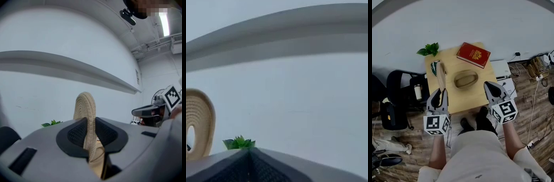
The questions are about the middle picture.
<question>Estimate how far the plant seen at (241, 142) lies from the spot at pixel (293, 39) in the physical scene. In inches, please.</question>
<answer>~26.4 in</answer>
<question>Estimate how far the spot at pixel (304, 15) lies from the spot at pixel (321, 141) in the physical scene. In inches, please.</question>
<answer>~24.3 in</answer>
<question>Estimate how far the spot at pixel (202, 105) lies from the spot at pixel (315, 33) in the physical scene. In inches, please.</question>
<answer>~24.7 in</answer>
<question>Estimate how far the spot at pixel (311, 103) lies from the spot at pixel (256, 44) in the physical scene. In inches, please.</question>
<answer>~17.6 in</answer>
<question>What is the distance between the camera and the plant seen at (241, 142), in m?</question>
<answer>~0.667 m</answer>
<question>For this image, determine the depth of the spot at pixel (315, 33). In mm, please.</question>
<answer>~606 mm</answer>
